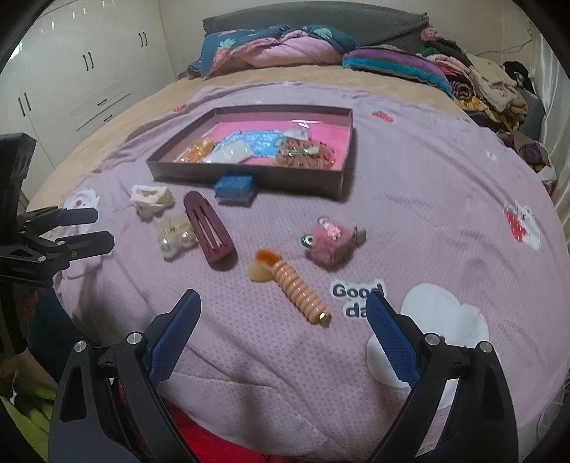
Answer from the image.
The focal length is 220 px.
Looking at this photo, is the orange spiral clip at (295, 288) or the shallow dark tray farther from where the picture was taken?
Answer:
shallow dark tray
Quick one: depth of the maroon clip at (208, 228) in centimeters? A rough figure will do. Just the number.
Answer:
23
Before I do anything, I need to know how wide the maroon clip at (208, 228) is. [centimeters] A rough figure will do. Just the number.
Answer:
3
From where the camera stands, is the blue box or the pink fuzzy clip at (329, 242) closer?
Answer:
pink fuzzy clip
